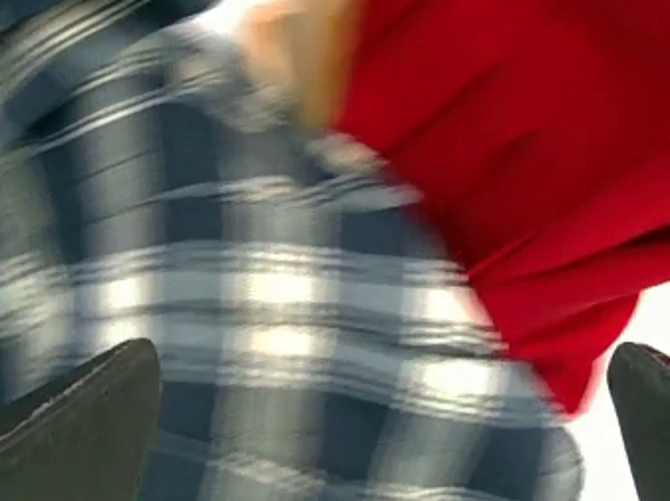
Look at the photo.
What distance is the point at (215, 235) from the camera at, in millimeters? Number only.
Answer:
341
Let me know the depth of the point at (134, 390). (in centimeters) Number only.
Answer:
13.7
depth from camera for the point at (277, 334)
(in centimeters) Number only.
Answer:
33.2
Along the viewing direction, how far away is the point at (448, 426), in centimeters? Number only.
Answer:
33.3
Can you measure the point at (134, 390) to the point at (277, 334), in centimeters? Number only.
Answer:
19.5
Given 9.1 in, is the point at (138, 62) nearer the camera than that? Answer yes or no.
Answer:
no
